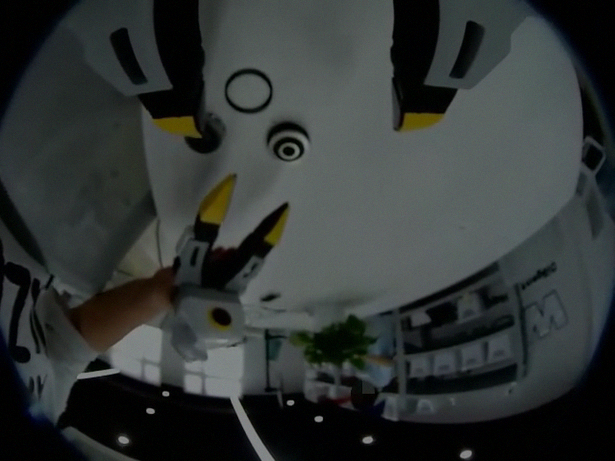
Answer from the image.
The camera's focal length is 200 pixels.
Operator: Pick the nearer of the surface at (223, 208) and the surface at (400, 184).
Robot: the surface at (223, 208)
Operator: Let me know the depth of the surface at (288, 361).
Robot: 4245 millimeters
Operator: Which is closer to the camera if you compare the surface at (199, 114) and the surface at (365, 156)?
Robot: the surface at (199, 114)
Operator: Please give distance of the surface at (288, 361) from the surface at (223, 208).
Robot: 5305 millimeters
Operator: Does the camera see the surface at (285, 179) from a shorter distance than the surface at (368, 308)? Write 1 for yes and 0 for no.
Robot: 1
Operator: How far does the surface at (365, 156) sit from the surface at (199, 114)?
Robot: 188 millimeters
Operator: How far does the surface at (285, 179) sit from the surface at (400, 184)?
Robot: 157 millimeters
